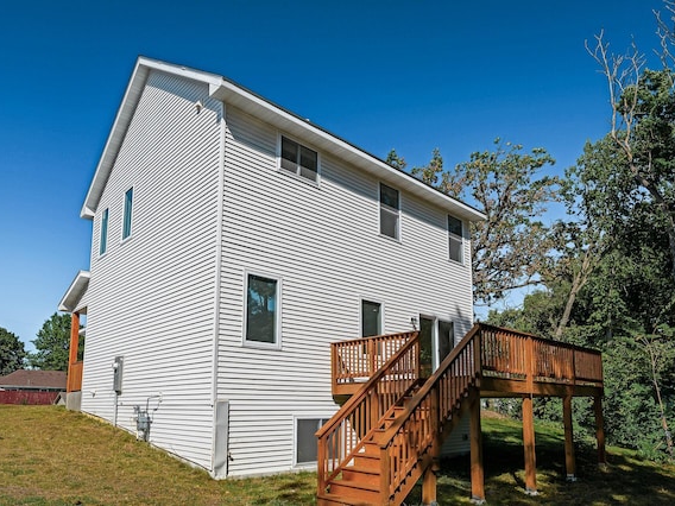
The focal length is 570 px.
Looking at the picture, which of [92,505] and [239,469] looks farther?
[239,469]

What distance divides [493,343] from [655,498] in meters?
4.10

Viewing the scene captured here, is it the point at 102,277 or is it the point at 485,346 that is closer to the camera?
the point at 485,346

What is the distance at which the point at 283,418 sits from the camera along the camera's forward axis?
11.1m

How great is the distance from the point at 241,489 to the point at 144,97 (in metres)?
10.2

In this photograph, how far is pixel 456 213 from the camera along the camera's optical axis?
17.5 m

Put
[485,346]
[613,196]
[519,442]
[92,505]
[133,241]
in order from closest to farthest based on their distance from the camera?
[92,505], [485,346], [133,241], [519,442], [613,196]

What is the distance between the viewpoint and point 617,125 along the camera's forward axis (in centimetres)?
2319

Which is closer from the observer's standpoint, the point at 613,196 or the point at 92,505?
the point at 92,505

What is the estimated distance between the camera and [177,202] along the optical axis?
40.9ft

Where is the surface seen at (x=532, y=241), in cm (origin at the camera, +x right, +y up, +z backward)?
(963, 56, -2845)

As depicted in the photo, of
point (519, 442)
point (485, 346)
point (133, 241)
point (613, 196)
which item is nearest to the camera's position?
point (485, 346)

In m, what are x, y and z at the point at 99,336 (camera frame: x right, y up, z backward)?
(-6.54, -2.30, -15.63)

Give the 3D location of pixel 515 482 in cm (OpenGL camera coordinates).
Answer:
(344, -446, -1118)

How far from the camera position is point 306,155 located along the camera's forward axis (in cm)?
1290

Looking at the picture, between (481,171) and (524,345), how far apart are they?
18217 mm

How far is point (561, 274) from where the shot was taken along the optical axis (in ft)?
98.2

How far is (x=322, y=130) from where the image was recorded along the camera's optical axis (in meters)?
12.5

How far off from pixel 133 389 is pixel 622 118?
2095 cm

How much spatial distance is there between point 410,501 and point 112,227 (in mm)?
11179

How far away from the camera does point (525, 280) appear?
94.4ft

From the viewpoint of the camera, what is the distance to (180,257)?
1197 centimetres

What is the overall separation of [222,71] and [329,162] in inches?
133
